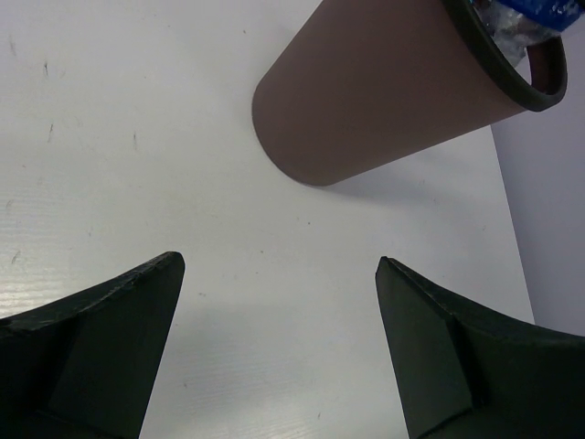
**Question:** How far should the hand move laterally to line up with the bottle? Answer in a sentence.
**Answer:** The side offset from the fingertips to the bottle works out to 16.9 cm to the right.

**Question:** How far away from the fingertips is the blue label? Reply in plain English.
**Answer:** Straight-line range from the fingertips to the blue label: 25.6 cm.

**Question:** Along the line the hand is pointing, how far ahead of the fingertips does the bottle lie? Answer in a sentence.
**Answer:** In the pointing direction, the distance still to close between the jaws and the bottle is 19.4 cm.

